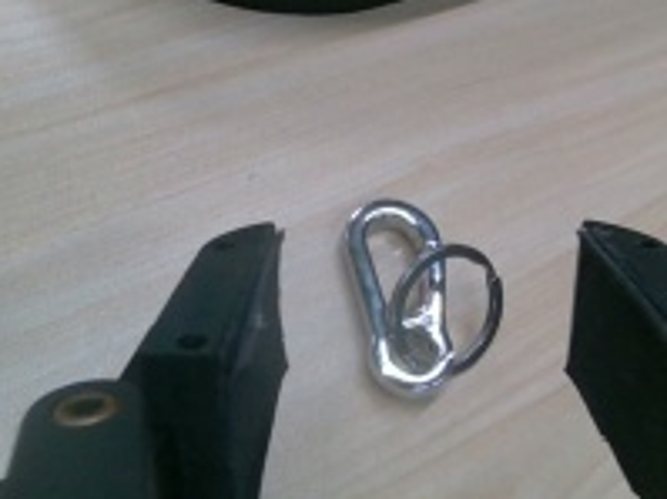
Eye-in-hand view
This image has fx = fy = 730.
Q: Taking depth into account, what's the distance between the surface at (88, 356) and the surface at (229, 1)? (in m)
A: approx 0.11 metres
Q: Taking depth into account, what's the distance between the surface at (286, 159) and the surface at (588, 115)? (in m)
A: approx 0.10 metres
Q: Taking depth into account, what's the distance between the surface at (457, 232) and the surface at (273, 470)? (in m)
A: approx 0.08 metres
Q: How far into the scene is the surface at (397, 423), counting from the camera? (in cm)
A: About 16 centimetres.
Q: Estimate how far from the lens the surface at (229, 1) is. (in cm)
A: The depth is 20 centimetres.
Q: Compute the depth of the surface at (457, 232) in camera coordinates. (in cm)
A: I'd estimate 19 centimetres.
